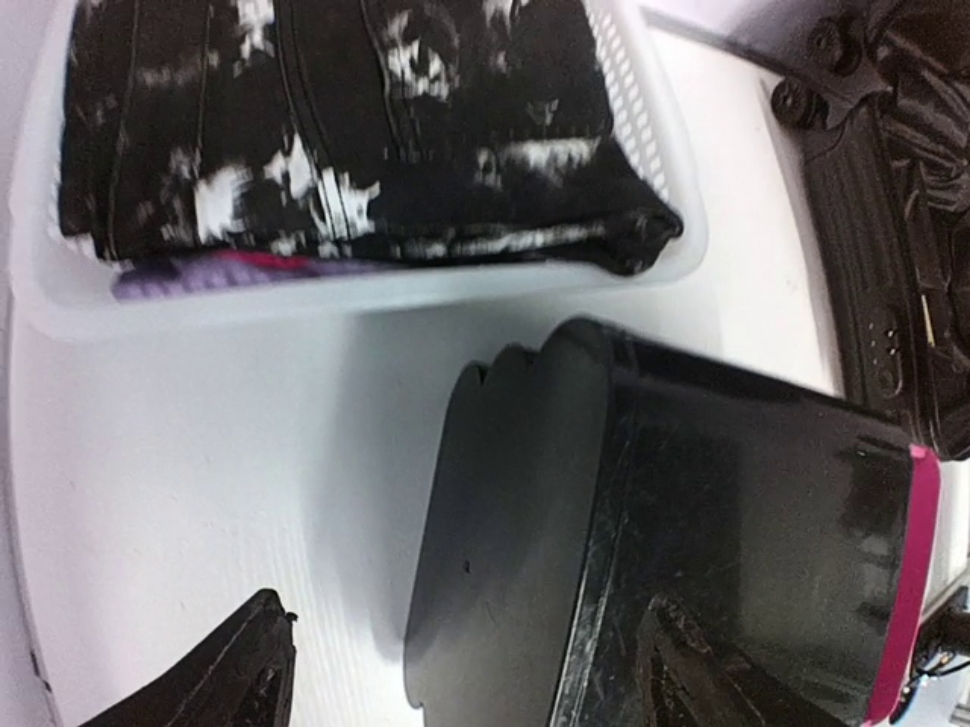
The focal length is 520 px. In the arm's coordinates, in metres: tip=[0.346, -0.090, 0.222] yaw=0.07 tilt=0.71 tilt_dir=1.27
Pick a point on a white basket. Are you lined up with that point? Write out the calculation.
White basket: at (379, 296)
Where the gripper would land if lowered straight down: (364, 517)
Error right in the image ≈ -0.007 m, ignoring height (the point only appears right of the landing spot because of the viewpoint)
Error up in the image ≈ 0.098 m
Image right, in the arm's axes = (cos(yaw), sin(yaw)) = (cos(0.07), sin(0.07)) = (0.998, 0.070)
Image up, in the arm's axes = (-sin(yaw), cos(yaw)) = (-0.070, 0.998)
Move = error right * image right + error up * image up = -0.007 * (0.998, 0.070) + 0.098 * (-0.070, 0.998) = (-0.014, 0.097) m
Goal = tip + move = (0.346, -0.090) + (-0.014, 0.097) = (0.332, 0.007) m
Length of the move = sqrt((-0.014)^2 + 0.097^2) = 0.098 m
Lined up (within 0.02 m)? 0.098 >= 0.02, so no
